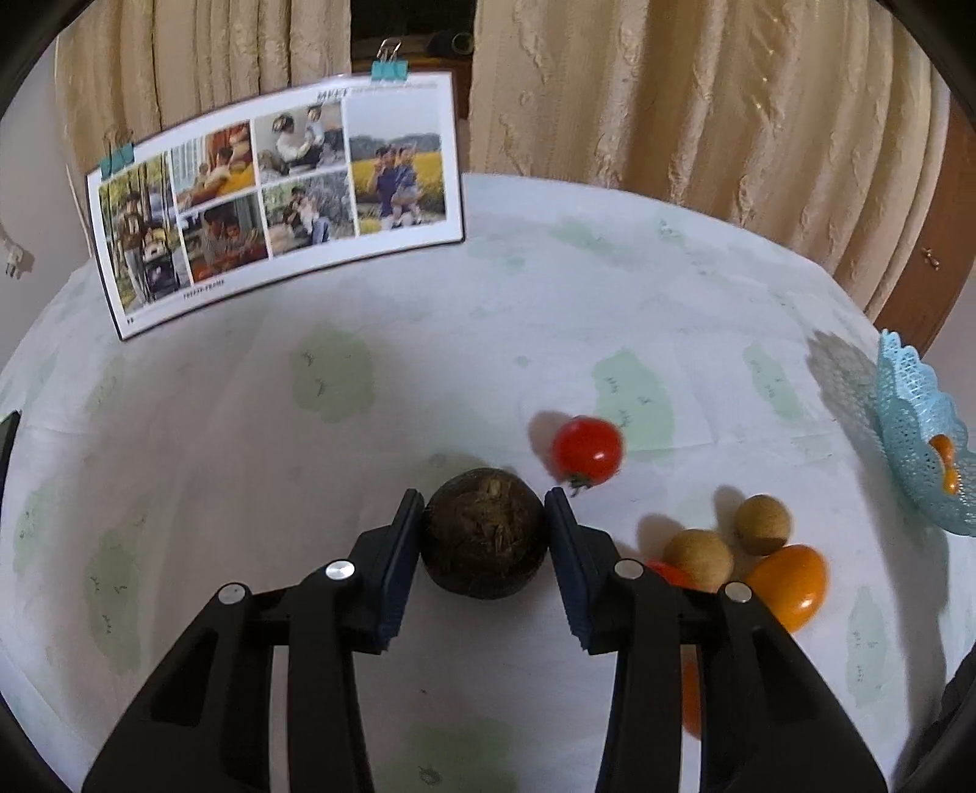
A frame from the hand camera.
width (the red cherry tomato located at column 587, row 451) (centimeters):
2.9
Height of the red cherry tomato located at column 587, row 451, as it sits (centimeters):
2.2
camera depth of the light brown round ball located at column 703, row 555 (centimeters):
10.9
